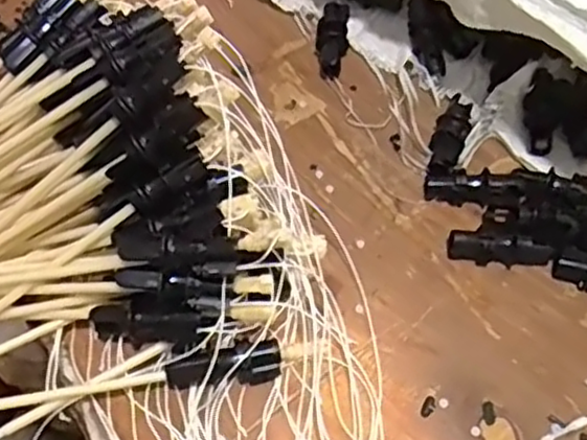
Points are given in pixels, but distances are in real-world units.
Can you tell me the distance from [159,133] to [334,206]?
0.151 m

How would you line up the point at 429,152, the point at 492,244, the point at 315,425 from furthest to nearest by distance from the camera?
the point at 429,152 → the point at 492,244 → the point at 315,425

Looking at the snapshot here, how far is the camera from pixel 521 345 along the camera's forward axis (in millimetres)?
439

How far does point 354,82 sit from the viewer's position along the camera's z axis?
1.801ft

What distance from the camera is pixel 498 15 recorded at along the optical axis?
0.437 m

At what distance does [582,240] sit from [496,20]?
150 millimetres

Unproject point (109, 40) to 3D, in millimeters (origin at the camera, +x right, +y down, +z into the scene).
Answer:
(-109, -106, 416)

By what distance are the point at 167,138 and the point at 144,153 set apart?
17 mm

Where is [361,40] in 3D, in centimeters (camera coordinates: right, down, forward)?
(5.5, -14.5, 56.6)

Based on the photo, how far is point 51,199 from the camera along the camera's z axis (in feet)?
1.389

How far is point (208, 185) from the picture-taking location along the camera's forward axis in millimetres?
419

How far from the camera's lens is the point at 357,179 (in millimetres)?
505

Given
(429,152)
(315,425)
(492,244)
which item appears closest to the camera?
(315,425)

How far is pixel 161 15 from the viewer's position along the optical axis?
16.01 inches

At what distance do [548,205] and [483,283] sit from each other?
0.239ft

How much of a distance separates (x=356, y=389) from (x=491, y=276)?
0.122m

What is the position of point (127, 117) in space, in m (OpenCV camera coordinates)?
(-0.091, -0.056, 0.388)

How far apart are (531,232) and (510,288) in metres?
0.039

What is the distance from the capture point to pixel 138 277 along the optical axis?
1.310 ft

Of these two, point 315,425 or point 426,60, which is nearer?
point 315,425

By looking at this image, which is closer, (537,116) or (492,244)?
(492,244)

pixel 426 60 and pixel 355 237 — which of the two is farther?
pixel 426 60

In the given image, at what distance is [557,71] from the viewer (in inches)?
20.87
